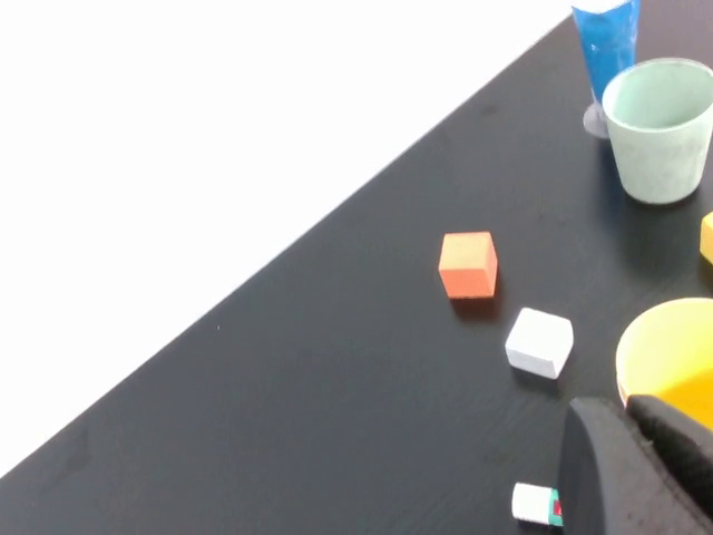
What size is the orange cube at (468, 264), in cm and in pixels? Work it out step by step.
Real size ≈ 5.1 cm
Endpoints: (468, 233), (468, 298)
Size in pixels = 298 − 233 = 65 px
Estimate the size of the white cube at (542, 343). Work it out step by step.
Real size ≈ 4.2 cm
Endpoints: (510, 333), (569, 352)
Size in pixels = √((569 − 510)² + (352 − 333)²) = 62 px
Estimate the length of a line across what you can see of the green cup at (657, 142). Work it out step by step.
Real size ≈ 10.8 cm
Endpoints: (657, 59), (657, 203)
Size in pixels = 203 − 59 = 144 px
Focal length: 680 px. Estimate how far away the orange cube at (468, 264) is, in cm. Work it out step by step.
Depth = focal length × real size ÷ size in pixels = 680 × 5.1 ÷ 65 = 53.4 cm
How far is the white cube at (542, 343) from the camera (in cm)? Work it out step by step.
Depth = focal length × real size ÷ size in pixels = 680 × 4.2 ÷ 62 = 46.1 cm
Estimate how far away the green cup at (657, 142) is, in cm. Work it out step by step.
Depth = focal length × real size ÷ size in pixels = 680 × 10.8 ÷ 144 = 51.0 cm
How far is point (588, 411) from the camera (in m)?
0.106
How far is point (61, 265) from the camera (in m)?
0.536
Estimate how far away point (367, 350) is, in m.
0.541
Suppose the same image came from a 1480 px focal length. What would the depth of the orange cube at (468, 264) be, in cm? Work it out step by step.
Depth = focal length × real size ÷ size in pixels = 1480 × 5.1 ÷ 65 = 116.1 cm
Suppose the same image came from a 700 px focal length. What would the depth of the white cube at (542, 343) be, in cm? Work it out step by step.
Depth = focal length × real size ÷ size in pixels = 700 × 4.2 ÷ 62 = 47.4 cm
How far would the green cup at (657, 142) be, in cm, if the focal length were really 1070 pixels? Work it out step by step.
Depth = focal length × real size ÷ size in pixels = 1070 × 10.8 ÷ 144 = 80.2 cm
